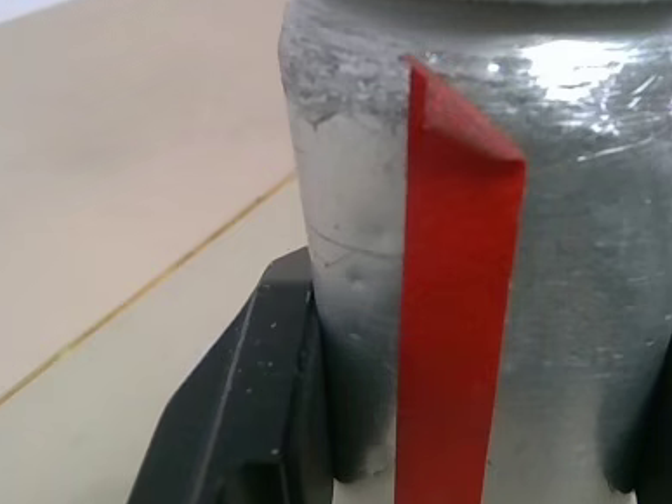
depth to pixel (259, 301)	3.0 inches
3D dist pixel (0, 390) to pixel (377, 325)	10.3 inches
pixel (0, 390) depth	11.2 inches
measured depth of pixel (665, 226)	2.3 inches
